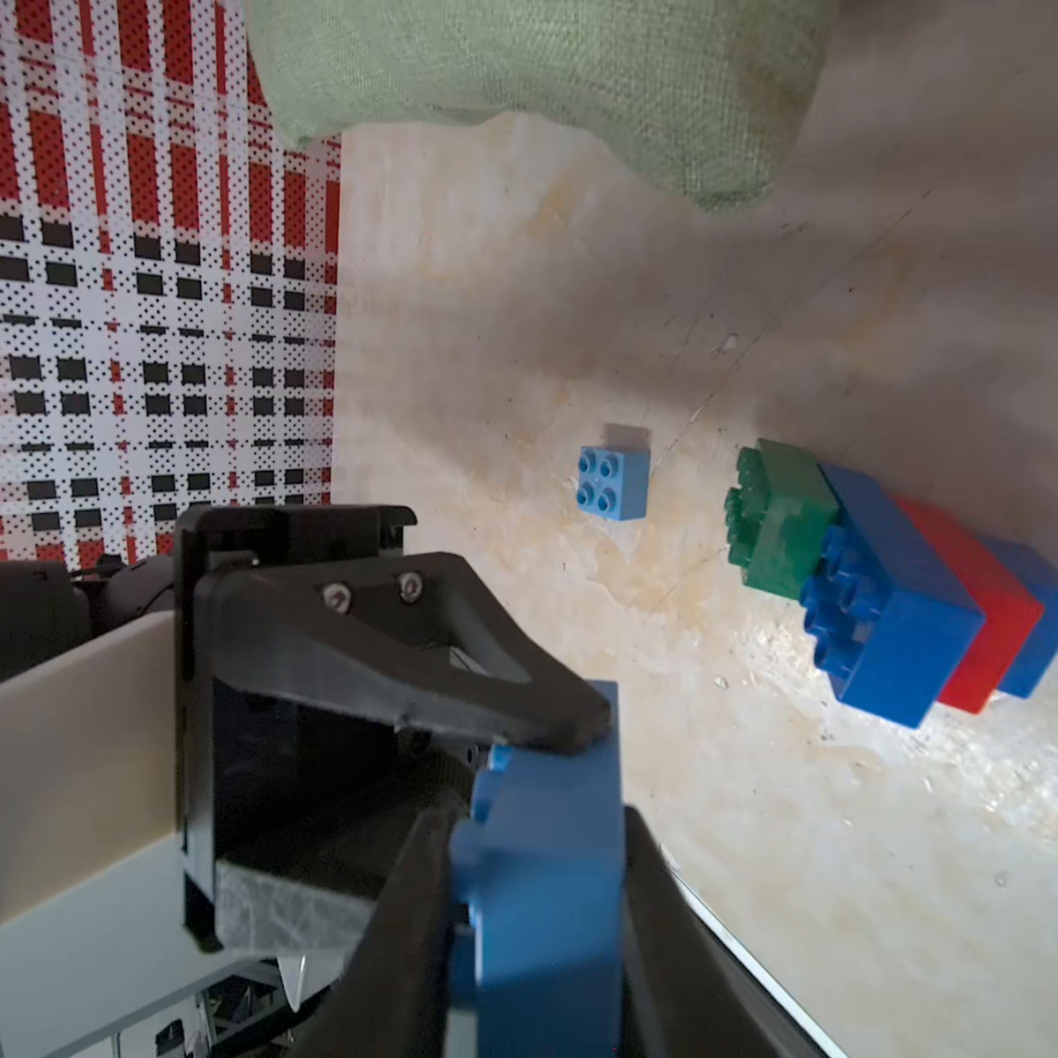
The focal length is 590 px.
Input: Find the true width of the blue toy block located at (608,468). (Unit: metres)
Output: 0.035
